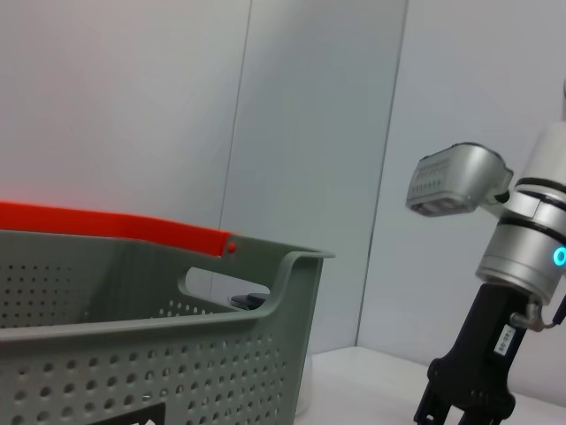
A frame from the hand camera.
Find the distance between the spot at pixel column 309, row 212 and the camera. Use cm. around 79.7 centimeters
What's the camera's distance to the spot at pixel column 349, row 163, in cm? around 86.1 centimeters
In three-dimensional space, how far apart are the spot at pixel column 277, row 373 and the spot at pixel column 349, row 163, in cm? around 56.0 centimeters
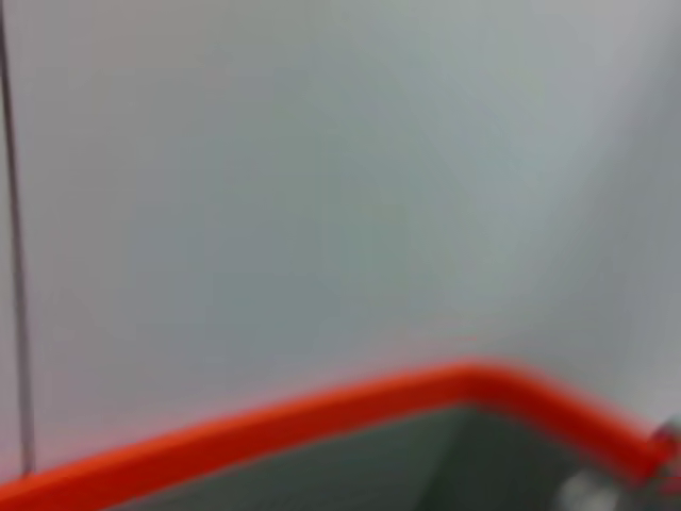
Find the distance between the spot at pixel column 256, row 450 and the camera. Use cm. around 34.5 centimeters
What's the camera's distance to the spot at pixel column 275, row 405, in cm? around 35.7 centimeters
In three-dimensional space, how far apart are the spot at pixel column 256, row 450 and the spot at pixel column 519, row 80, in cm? around 25.6 centimeters
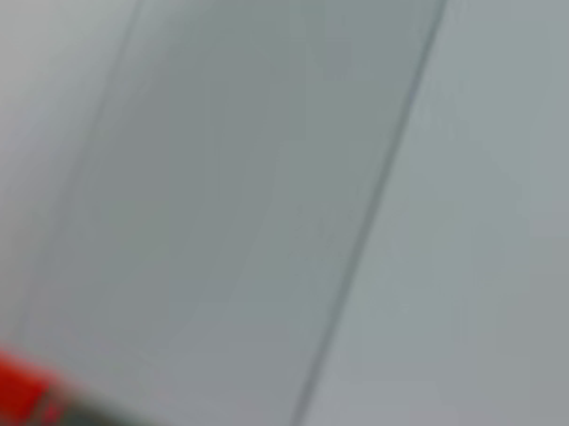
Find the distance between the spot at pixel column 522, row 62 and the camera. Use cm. around 96.5 centimeters
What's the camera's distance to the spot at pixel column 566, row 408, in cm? around 89.9 centimeters
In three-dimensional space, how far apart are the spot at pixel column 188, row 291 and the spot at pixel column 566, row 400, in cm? around 31.4 centimeters
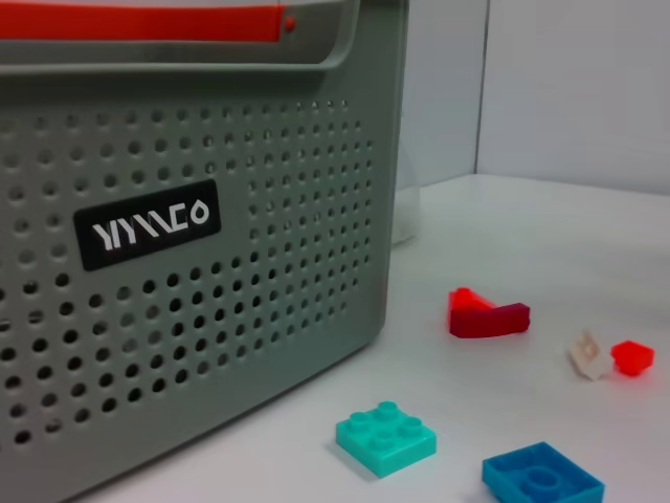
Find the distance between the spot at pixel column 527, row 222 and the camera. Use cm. around 65.4 centimeters
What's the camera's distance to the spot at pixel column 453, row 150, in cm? around 86.8 centimeters
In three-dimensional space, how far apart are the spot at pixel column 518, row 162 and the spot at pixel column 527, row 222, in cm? around 25.9 centimeters
